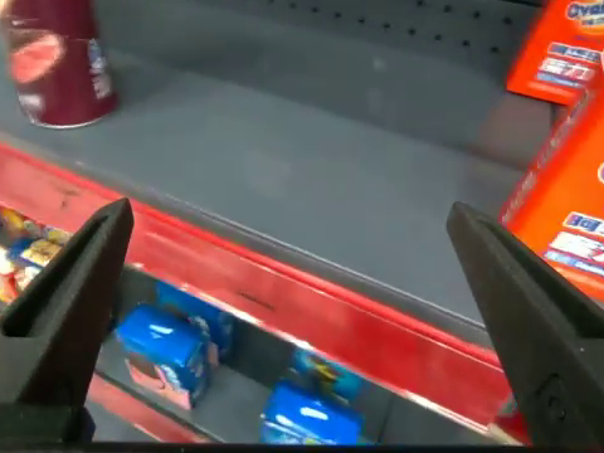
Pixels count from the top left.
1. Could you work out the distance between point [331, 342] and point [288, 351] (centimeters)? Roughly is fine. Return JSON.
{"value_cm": 42}
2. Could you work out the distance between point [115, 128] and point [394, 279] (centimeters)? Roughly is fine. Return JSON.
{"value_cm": 21}
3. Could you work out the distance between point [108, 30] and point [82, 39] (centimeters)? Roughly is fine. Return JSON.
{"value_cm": 17}
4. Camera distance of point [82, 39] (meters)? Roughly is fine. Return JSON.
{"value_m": 0.24}
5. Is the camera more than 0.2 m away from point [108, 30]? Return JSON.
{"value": true}
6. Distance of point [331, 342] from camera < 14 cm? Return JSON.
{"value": false}
